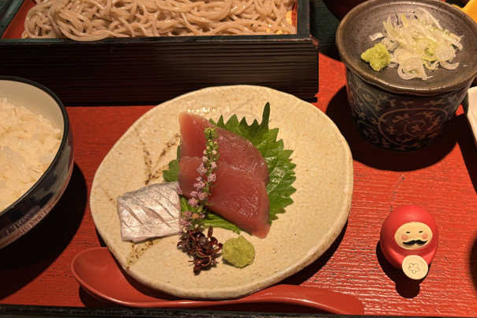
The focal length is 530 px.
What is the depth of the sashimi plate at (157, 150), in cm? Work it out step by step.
Edges: (88, 194), (352, 194)
Actual span parallel to the image plane ~ 16.3 cm
Span in pixels = 352 - 88 = 264 px
Depth = focal length * actual span / span in pixels = 530 * 16.3 / 264 = 32.7 cm
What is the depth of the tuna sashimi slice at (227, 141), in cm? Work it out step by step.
Edges: (181, 114), (267, 181)
Actual span parallel to the image plane ~ 6.8 cm
Span in pixels = sqrt((267 - 181)**2 + (181 - 114)**2) = 109 px
Depth = focal length * actual span / span in pixels = 530 * 6.8 / 109 = 33.1 cm
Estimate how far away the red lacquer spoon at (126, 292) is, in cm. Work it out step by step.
Edges: (72, 258), (364, 314)
Actual span parallel to the image plane ~ 16.0 cm
Span in pixels = sqrt((364 - 72)**2 + (314 - 258)**2) = 297 px
Depth = focal length * actual span / span in pixels = 530 * 16.0 / 297 = 28.6 cm
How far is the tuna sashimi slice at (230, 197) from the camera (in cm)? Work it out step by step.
Edges: (179, 161), (269, 215)
Actual span parallel to the image plane ~ 6.3 cm
Span in pixels = sqrt((269 - 179)**2 + (215 - 161)**2) = 105 px
Depth = focal length * actual span / span in pixels = 530 * 6.3 / 105 = 31.8 cm
